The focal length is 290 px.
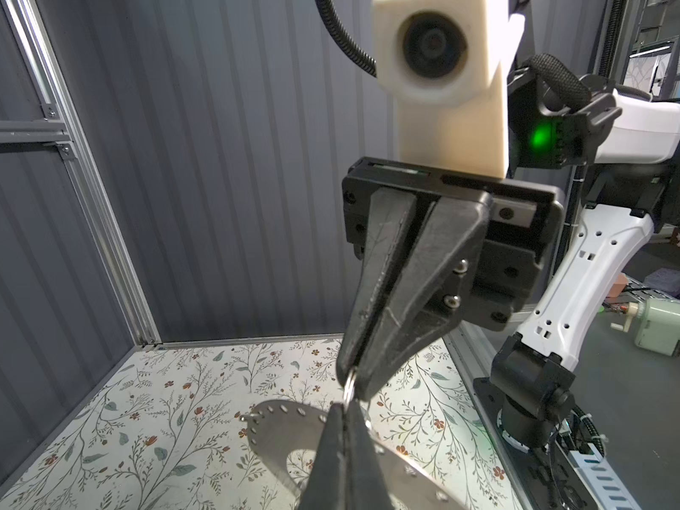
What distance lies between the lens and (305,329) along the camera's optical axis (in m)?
0.732

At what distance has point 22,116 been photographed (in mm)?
491

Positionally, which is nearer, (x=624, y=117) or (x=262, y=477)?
(x=624, y=117)

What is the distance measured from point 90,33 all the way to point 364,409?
782 mm

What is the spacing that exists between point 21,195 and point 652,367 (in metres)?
1.137

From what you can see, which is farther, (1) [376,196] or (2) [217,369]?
(2) [217,369]

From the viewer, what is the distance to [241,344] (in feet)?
2.175

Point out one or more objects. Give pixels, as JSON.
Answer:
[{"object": "small wire split ring", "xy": [349, 388]}]

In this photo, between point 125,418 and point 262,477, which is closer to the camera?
point 262,477

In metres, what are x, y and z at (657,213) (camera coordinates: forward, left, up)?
(0.326, -0.368, 0.045)

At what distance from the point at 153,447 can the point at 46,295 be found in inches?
12.79

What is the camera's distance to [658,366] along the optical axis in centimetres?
51.2

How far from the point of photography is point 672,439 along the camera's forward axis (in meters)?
0.401

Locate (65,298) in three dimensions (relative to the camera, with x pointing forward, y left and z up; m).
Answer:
(0.554, 0.524, -0.078)

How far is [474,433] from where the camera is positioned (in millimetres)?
432

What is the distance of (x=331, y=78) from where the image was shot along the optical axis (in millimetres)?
530

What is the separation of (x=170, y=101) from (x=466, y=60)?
62.6 cm

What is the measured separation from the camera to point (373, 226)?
0.419ft
